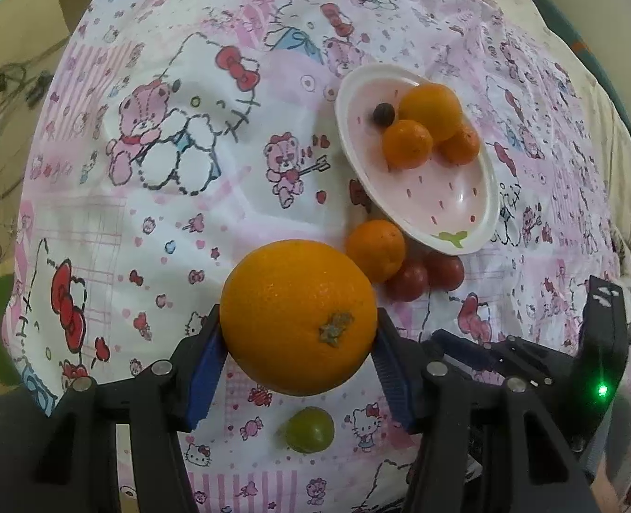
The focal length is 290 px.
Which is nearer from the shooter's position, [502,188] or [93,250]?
[93,250]

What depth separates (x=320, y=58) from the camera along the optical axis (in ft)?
0.71

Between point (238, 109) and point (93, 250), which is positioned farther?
point (238, 109)

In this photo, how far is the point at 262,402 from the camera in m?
0.16

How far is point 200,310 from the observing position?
0.504 ft

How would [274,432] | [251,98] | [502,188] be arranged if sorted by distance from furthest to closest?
[502,188]
[251,98]
[274,432]

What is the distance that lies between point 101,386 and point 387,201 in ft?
0.72

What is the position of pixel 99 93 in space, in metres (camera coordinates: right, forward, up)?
(-0.176, 0.157, 0.132)

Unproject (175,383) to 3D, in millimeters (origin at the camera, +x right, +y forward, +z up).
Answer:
(-39, 69, -36)

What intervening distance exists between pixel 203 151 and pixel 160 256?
74 millimetres

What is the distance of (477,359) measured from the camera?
185mm

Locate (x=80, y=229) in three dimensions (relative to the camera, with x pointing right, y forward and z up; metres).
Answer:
(-0.149, 0.139, 0.015)

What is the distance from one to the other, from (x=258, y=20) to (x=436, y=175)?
9.09 inches

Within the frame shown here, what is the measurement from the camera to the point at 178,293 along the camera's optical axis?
149mm

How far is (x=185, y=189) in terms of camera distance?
0.520ft

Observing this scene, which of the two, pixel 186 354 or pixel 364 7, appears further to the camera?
pixel 364 7

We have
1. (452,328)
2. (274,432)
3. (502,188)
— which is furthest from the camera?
(502,188)

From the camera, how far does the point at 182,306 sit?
0.15 m

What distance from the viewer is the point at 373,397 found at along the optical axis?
0.19 metres

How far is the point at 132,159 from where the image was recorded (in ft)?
0.48

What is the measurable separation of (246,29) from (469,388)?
0.937 feet

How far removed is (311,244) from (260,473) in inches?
6.16

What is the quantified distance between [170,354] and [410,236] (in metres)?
0.17
